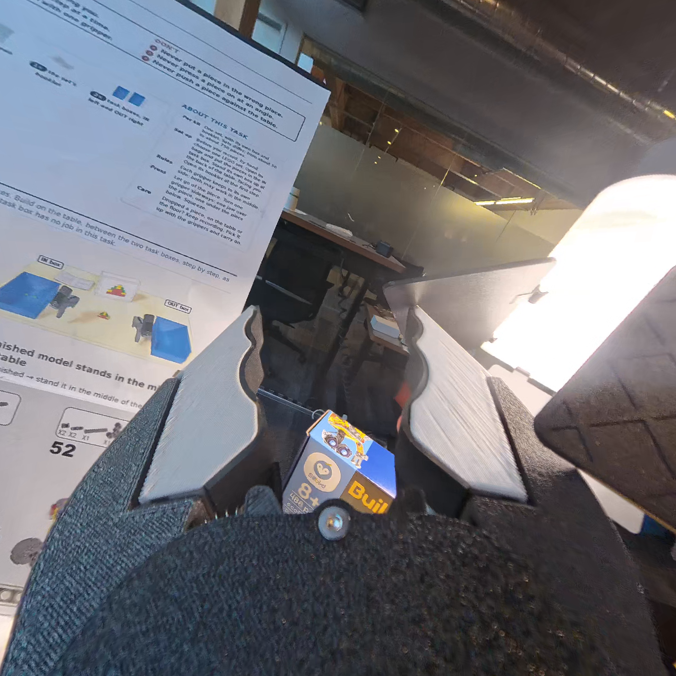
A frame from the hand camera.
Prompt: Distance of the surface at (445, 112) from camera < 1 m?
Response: no

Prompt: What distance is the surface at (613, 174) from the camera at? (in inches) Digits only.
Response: 112.3

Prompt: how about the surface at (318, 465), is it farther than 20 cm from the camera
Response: yes

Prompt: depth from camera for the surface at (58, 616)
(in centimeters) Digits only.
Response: 4.5

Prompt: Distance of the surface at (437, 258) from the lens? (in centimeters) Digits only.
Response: 356.5

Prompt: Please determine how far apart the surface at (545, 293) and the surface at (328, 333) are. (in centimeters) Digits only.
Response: 276.9

